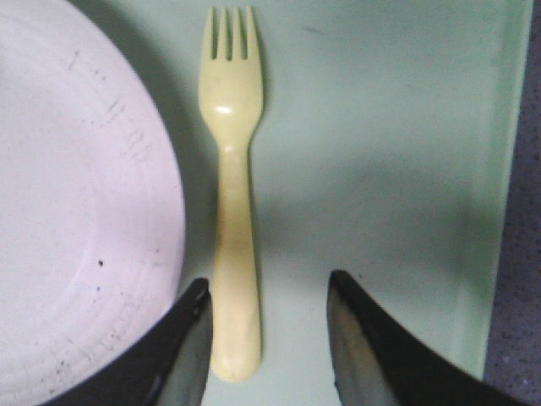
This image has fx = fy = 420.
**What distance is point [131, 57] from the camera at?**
About 17.5 cm.

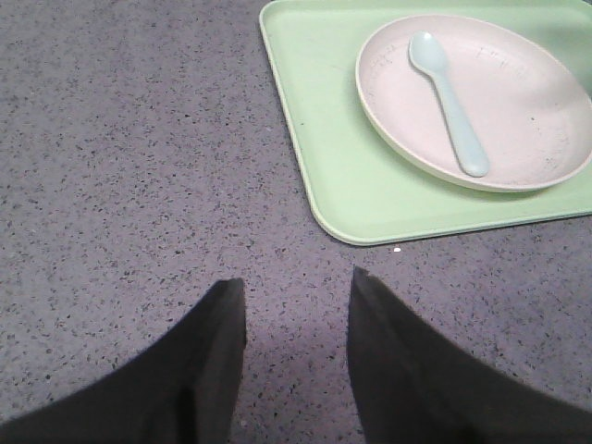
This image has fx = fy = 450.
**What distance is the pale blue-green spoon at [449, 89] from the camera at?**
About 38.7 cm.

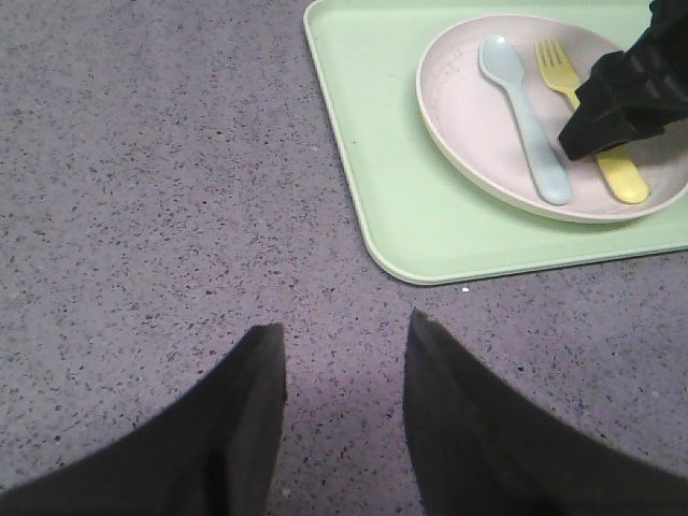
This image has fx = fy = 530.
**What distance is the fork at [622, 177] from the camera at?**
About 35.1 cm.

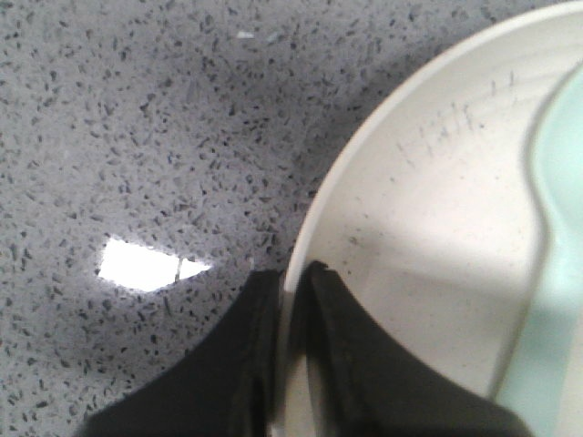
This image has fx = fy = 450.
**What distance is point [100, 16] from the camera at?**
About 13.5 cm.

